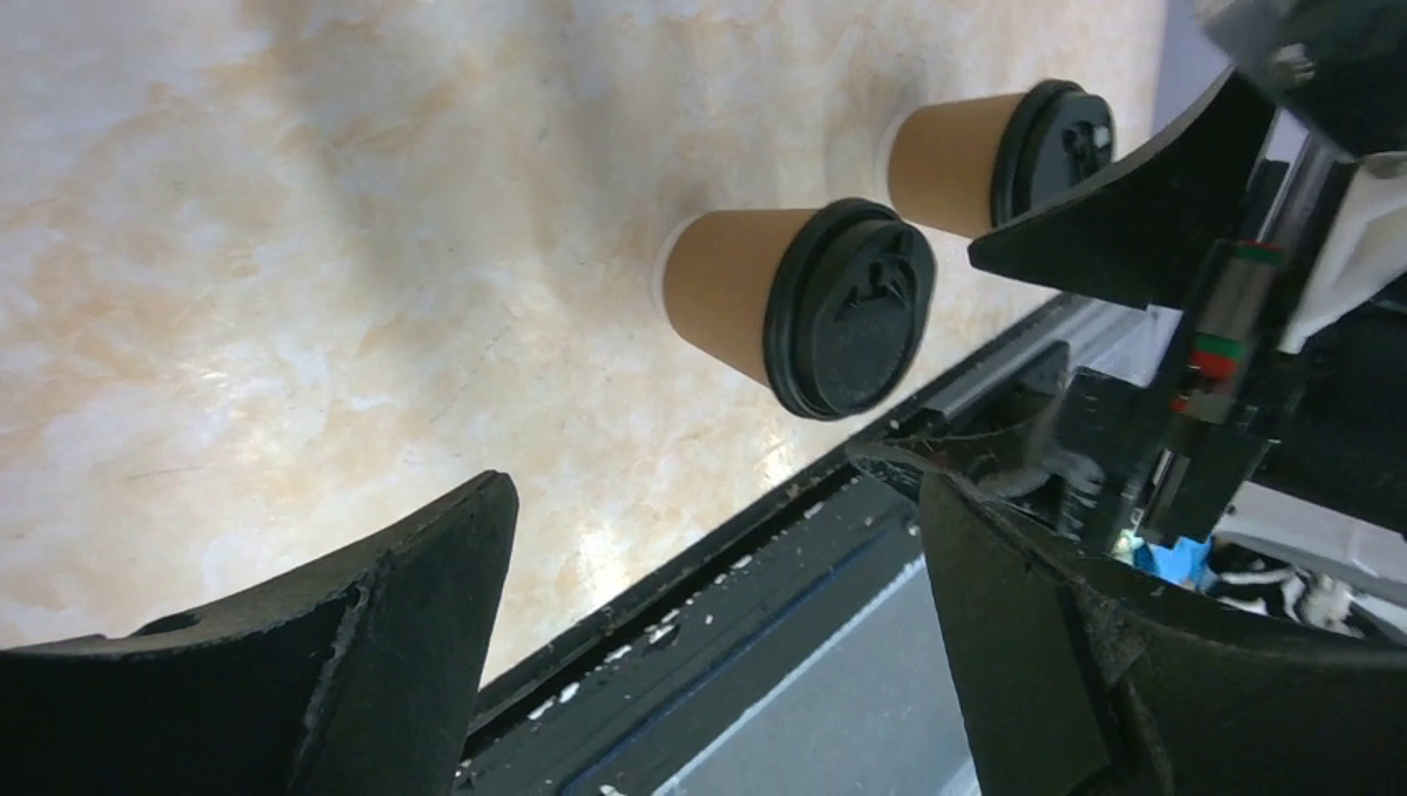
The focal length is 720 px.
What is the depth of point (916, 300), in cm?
29.7
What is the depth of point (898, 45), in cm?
39.9
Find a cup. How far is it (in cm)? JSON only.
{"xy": [793, 286], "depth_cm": 25.6}
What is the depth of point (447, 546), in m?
0.111
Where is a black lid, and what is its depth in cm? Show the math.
Pixel: (851, 286)
Endpoints: (816, 418), (877, 205)
Apparent size = sqrt((877 - 816)^2 + (418 - 205)^2) = 222 px
True size: about 8.6 cm
Distance from the camera = focal length * true size / apparent size = 720 * 8.6 / 222 = 27.9 cm
